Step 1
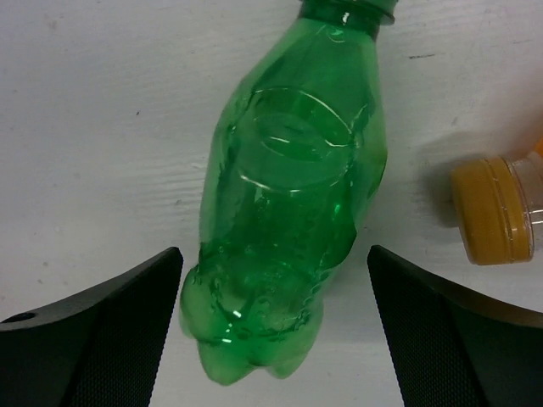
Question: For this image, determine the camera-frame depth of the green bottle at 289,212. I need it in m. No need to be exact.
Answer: approx. 0.11 m

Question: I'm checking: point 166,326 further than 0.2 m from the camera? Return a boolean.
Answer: false

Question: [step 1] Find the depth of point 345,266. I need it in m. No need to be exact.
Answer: approx. 0.17 m

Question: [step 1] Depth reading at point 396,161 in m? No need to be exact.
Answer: approx. 0.15 m

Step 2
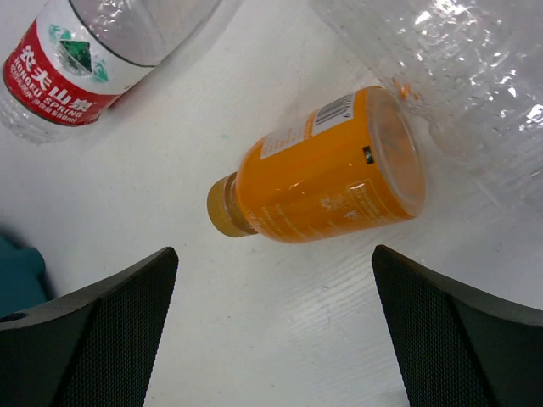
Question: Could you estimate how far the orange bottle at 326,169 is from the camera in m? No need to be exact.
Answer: approx. 0.14 m

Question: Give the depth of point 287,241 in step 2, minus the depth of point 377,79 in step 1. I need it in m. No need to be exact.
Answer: 0.03 m

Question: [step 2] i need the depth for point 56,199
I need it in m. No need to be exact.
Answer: approx. 0.33 m

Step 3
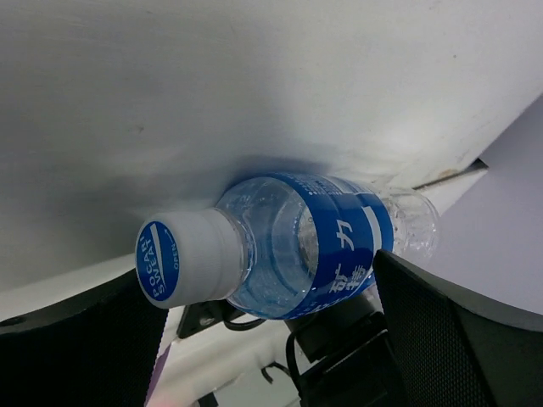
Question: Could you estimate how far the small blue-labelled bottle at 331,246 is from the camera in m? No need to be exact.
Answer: approx. 0.12 m

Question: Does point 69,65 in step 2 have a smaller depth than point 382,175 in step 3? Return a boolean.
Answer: true

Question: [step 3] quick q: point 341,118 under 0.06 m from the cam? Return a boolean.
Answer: false

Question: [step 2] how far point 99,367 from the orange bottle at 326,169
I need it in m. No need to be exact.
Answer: approx. 0.10 m

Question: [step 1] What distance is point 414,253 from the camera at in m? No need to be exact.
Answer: approx. 0.16 m

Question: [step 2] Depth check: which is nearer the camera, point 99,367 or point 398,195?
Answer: point 99,367

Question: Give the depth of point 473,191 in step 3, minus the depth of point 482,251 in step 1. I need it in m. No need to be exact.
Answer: 0.32 m

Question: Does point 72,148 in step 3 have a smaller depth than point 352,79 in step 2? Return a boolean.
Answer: true

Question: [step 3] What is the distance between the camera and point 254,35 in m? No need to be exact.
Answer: approx. 0.10 m

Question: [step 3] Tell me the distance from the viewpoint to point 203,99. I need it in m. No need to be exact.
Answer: approx. 0.11 m

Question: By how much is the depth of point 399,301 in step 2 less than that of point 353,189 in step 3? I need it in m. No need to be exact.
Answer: 0.04 m

